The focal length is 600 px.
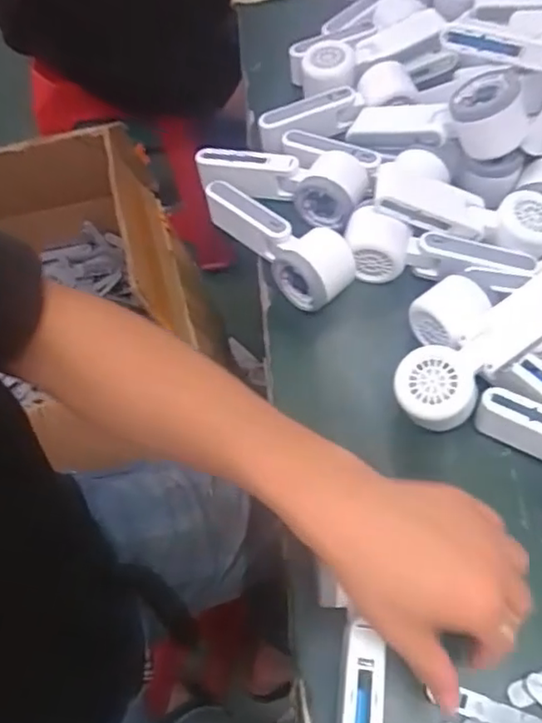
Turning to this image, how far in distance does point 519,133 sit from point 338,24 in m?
0.256

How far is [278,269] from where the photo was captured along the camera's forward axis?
0.541m

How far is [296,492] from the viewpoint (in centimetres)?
31.7

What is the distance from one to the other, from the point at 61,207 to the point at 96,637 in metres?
0.676

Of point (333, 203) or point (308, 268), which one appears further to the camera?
point (333, 203)

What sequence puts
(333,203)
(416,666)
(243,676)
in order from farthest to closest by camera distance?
(243,676), (333,203), (416,666)

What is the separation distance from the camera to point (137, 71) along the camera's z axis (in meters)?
0.947

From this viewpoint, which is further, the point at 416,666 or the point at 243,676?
the point at 243,676

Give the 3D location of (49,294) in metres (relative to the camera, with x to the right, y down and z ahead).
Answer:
(-0.134, -0.039, 0.370)

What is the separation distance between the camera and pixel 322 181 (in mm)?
553

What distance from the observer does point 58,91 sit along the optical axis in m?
1.115

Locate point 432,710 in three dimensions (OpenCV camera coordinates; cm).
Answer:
(10.6, 22.9, 38.1)

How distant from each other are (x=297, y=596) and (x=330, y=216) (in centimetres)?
34.4

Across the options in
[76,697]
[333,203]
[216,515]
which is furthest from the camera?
[216,515]

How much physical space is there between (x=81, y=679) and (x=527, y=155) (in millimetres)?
584

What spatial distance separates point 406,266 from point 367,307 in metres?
0.050

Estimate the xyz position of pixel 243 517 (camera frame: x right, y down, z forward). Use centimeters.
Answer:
(-2.8, 16.6, 63.1)

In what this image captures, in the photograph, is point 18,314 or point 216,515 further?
point 216,515

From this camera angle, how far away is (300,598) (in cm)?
44.8

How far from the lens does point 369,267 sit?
542 mm

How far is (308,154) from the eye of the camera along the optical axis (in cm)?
59.2

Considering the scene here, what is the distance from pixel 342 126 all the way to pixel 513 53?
17.7 cm

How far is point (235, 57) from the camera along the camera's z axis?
934 mm
